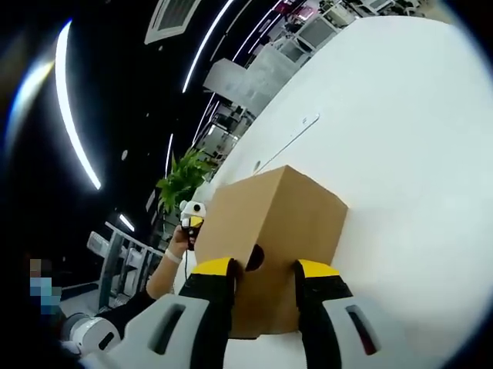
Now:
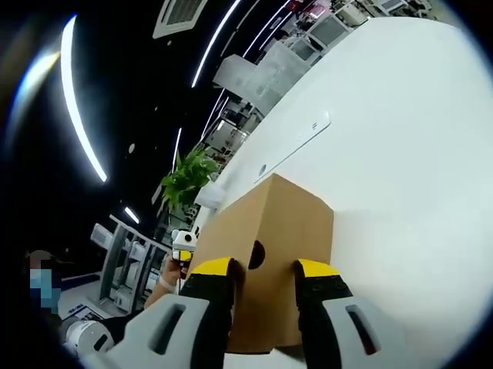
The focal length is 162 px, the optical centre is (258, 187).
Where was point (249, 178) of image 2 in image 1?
[243, 176]
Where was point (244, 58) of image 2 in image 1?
[234, 61]
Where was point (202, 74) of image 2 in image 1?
[192, 79]
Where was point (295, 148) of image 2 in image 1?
[287, 142]
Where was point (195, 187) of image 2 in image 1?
[190, 187]
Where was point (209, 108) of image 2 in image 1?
[200, 113]
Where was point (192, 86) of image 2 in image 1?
[183, 91]
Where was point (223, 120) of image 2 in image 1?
[213, 124]
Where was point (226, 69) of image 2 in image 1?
[216, 73]
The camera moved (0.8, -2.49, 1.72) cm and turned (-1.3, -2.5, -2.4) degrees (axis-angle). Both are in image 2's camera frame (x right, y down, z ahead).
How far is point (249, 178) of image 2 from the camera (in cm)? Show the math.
In image 1: (243, 176)
Lens distortion: small
With the camera's turn undone = (243, 176) rotated by (1.3, 2.5, 2.4) degrees = (251, 172)
Parallax in y = 172 − 178 = -6 px, too small to triangulate
Depth ≈ 57.6 cm
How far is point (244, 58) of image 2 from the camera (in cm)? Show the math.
In image 1: (234, 61)
Lens distortion: too large to triangulate
Depth ≈ 431.2 cm
